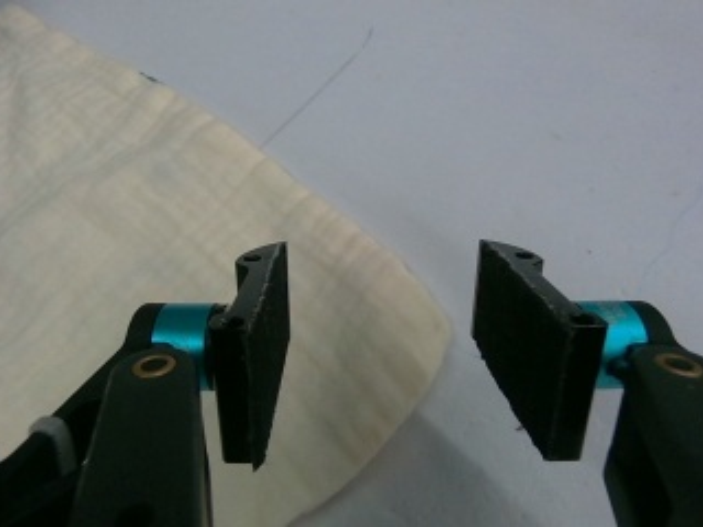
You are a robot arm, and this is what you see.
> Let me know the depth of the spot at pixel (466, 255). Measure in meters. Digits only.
0.145
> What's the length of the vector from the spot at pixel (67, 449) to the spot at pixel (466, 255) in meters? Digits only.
0.114
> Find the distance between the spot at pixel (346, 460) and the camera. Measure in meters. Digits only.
0.121
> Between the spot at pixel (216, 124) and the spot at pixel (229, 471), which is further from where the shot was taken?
spot at pixel (216, 124)
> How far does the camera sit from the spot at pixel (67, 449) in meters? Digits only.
0.061
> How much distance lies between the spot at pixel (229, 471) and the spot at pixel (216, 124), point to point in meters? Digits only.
0.127
